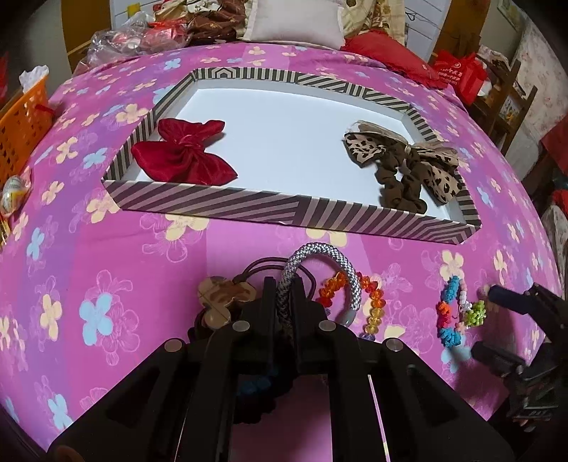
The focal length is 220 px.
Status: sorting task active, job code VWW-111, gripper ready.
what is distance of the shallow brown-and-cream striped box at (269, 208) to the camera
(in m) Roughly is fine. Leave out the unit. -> 0.14
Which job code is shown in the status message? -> VWW-111
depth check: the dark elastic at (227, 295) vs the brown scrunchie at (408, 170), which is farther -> brown scrunchie
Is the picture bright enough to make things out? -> Yes, it's well lit.
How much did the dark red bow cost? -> The photo can't tell me what the bow cost.
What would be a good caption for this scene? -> Sorting hair bows and beaded bracelets
